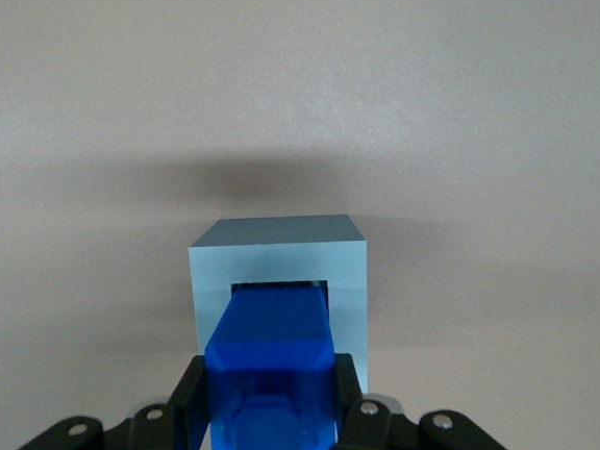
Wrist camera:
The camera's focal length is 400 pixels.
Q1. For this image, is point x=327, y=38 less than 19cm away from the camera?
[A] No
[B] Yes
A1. A

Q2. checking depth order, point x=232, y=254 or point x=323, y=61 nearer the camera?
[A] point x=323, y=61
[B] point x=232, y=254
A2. B

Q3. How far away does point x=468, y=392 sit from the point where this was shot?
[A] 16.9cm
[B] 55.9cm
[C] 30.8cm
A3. C

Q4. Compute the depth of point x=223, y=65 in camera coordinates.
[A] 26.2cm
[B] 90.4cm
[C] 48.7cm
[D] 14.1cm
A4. A

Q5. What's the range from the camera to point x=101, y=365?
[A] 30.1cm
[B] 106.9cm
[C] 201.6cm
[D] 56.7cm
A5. A

